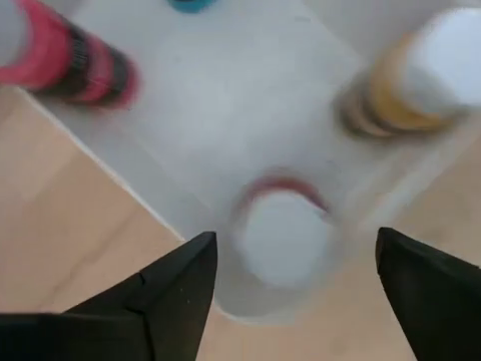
How big is the gap between the gripper tips and the white-capped bottle at pixel 283,236? Report lengths in centimeters.
2.1 cm
how far to the brown-labelled bottle at pixel 434,85 from the fingertips
Options: 3.0 cm | 6.3 cm | 13.0 cm
6.3 cm
The red-labelled bottle at pixel 37,45, relative to the gripper: left side or right side?
Options: left | right
left
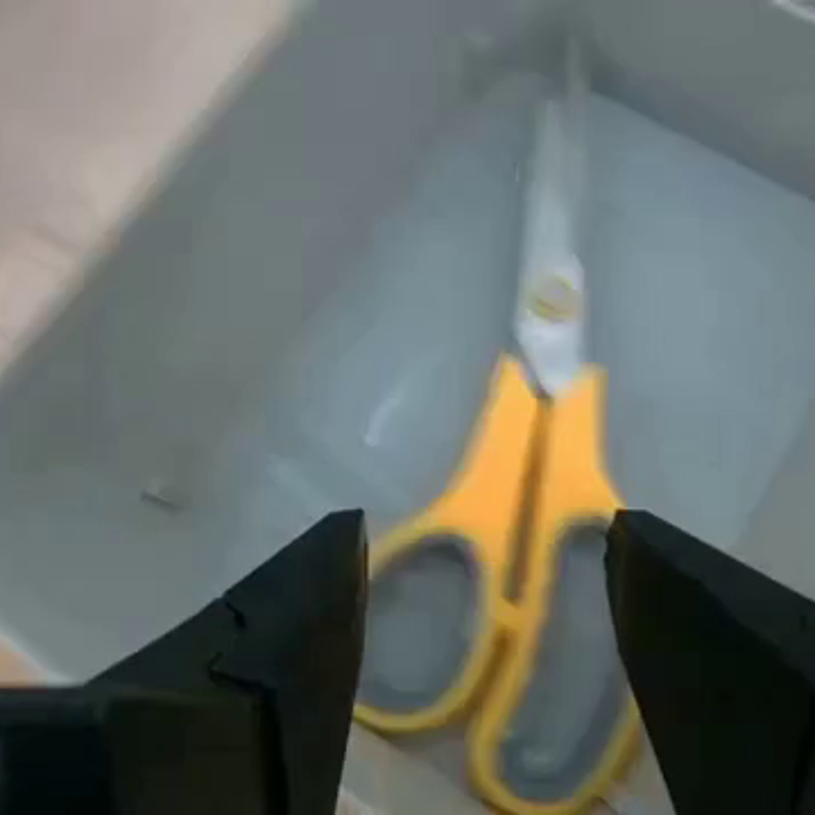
How big is the gap between the gripper tips and the yellow-handled scissors at pixel 535,521?
Options: 1.7 cm | 2.4 cm | 3.5 cm | 5.1 cm
5.1 cm
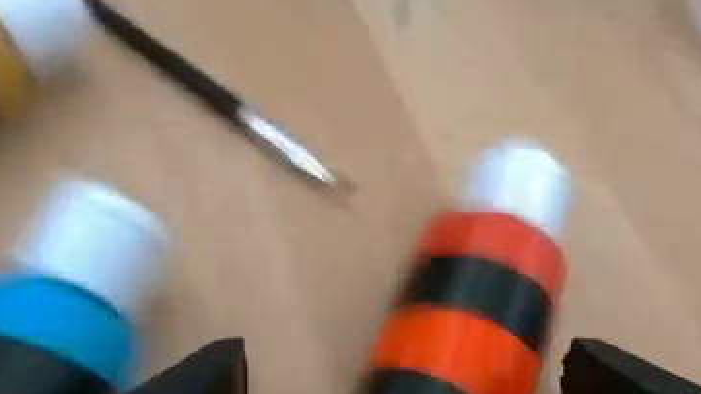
How big is the gap between the gripper tips and the blue bottle at pixel 49,321?
Options: 6.0 cm | 3.4 cm
6.0 cm
